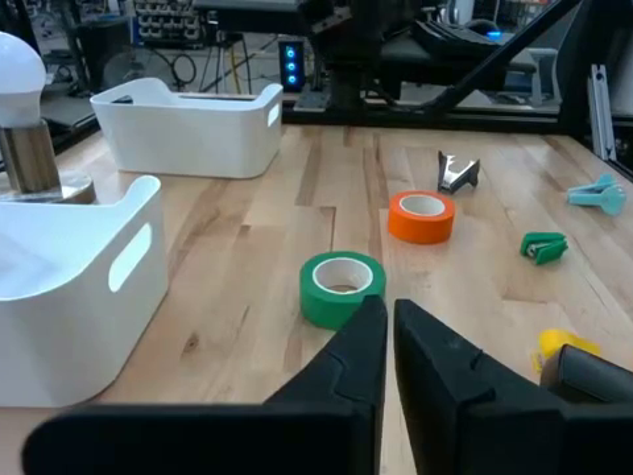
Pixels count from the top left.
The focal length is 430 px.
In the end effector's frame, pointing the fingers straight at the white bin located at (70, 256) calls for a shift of 22.0 cm left and 6.3 cm down.
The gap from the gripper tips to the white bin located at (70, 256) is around 30.2 cm.
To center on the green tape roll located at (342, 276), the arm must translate left.
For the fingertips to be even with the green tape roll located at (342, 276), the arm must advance 19.6 cm.
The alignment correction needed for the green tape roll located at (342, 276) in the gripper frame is 1.7 cm left and 7.8 cm down.
